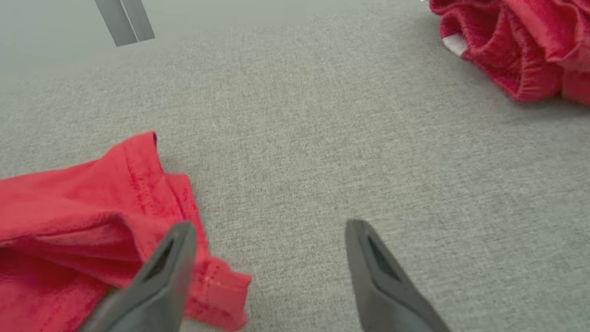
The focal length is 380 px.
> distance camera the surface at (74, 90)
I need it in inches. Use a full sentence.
The distance between the lens and the surface at (74, 90) is 11.8 inches.
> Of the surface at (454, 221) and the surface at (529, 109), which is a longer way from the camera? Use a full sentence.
Looking at the surface at (454, 221) and the surface at (529, 109), the one further back is the surface at (529, 109).
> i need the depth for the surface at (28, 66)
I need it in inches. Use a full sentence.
Measured from the camera, the surface at (28, 66) is 26.2 inches away.
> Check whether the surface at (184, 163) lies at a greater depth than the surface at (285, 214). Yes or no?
Yes.
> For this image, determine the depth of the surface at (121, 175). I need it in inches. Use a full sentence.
The surface at (121, 175) has a depth from the camera of 6.9 inches.
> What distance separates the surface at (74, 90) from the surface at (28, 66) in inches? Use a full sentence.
The direct distance between the surface at (74, 90) and the surface at (28, 66) works out to 19.6 inches.
